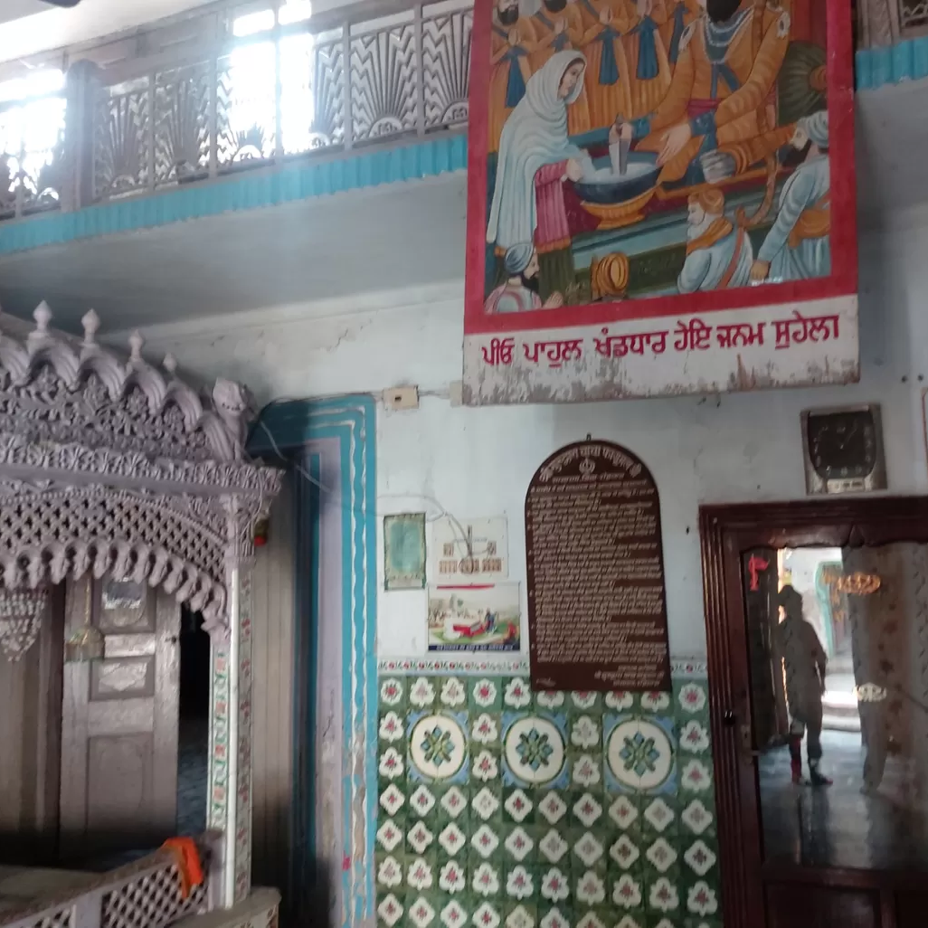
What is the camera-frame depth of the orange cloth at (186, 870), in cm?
273.2
